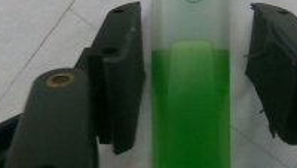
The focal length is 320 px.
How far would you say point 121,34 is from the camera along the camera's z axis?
8.1cm

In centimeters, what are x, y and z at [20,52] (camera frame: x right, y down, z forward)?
(-4.2, -1.1, 11.0)

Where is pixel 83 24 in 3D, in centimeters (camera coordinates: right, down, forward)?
(-2.1, -2.0, 10.8)

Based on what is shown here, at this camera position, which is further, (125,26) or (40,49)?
(40,49)

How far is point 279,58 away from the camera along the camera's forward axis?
7.5cm

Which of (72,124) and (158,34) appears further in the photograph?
(158,34)

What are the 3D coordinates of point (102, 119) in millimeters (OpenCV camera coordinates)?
(-11, 8, 79)

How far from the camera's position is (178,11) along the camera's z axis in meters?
0.097

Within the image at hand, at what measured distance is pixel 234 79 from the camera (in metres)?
0.105

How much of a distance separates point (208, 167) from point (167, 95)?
0.078 feet

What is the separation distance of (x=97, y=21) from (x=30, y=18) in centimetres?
2.2

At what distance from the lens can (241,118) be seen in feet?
0.341

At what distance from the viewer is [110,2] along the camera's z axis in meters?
0.108

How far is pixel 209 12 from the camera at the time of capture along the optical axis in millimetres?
96

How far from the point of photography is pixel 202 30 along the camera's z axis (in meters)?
0.096

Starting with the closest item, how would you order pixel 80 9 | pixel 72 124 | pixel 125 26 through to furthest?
1. pixel 72 124
2. pixel 125 26
3. pixel 80 9

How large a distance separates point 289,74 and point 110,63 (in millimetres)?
40

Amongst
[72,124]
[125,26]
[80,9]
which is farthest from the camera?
[80,9]

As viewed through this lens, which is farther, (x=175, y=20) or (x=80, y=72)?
(x=175, y=20)

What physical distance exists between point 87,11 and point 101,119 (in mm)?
45

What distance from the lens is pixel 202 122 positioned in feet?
0.306

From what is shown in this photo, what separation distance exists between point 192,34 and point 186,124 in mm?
27
